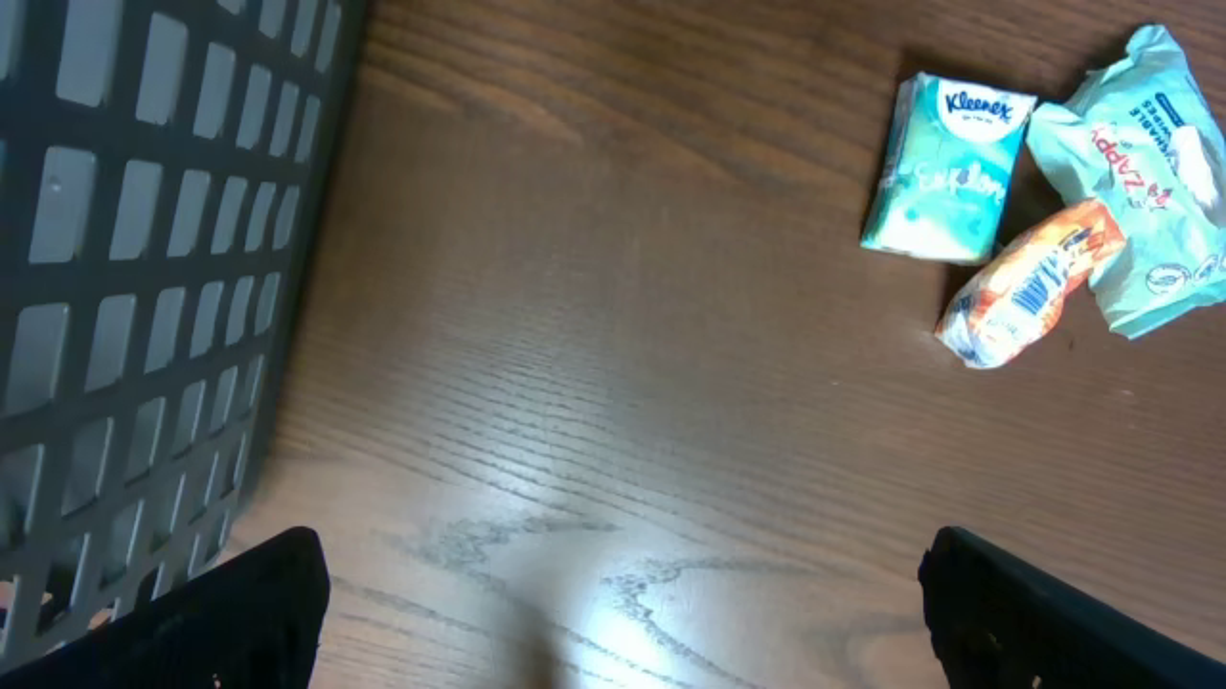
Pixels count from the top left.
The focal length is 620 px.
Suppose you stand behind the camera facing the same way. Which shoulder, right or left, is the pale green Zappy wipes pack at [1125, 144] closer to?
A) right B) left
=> A
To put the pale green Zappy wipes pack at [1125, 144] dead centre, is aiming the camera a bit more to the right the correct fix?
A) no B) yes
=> B
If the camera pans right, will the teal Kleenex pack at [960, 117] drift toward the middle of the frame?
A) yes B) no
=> A
